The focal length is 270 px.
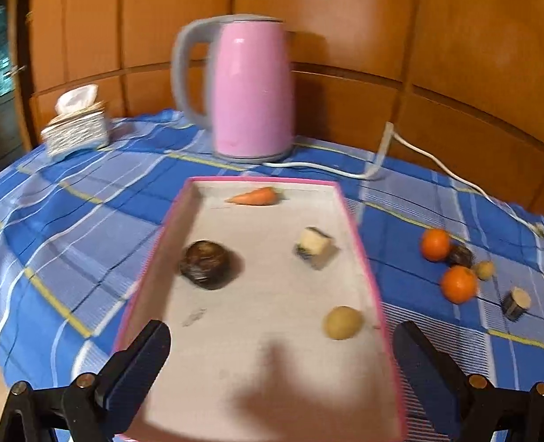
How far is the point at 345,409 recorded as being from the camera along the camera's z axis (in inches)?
5.84

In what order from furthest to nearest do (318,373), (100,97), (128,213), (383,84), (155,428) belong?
(100,97)
(383,84)
(128,213)
(318,373)
(155,428)

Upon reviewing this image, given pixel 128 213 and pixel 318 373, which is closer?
pixel 318 373

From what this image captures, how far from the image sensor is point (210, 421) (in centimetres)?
14.0

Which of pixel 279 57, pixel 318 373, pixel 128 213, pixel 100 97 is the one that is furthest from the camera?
pixel 100 97

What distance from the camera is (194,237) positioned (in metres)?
0.288

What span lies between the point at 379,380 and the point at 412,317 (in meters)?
0.083

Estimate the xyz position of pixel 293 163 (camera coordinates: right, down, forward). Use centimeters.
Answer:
(3.3, -9.1, 42.4)

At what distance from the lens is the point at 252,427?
5.47 inches

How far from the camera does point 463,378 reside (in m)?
0.058

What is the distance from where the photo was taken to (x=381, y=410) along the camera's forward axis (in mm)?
144

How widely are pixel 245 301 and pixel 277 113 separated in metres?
0.300

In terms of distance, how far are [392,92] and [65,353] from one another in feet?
2.078

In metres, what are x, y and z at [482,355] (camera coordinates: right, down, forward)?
(0.201, 0.125, 0.178)

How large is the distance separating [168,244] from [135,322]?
0.315 ft

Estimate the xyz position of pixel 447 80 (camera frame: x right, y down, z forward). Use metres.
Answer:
(0.333, -0.281, 0.396)

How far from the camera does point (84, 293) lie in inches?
8.54

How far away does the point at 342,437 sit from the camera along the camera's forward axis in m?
0.132

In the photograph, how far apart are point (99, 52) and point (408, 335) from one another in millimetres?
1012

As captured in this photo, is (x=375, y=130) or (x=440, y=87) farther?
(x=375, y=130)

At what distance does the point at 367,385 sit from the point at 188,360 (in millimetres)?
134

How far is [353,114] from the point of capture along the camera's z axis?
1.691ft
